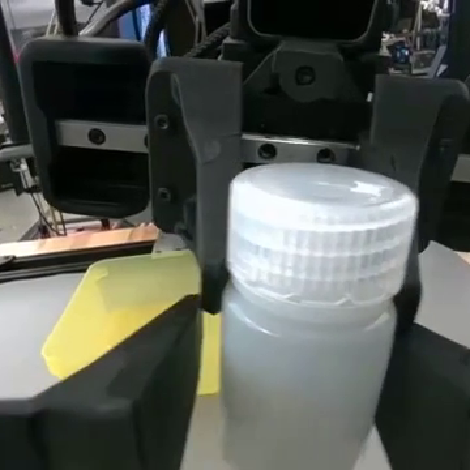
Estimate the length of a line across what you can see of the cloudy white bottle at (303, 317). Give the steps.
Actual span ≈ 3.1 cm
Opposite edges: (222, 313), (395, 323)
Apparent span = √((395 − 222)² + (323 − 313)²) = 173 px
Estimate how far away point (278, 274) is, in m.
0.067
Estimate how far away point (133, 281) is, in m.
0.515
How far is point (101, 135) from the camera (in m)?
0.150
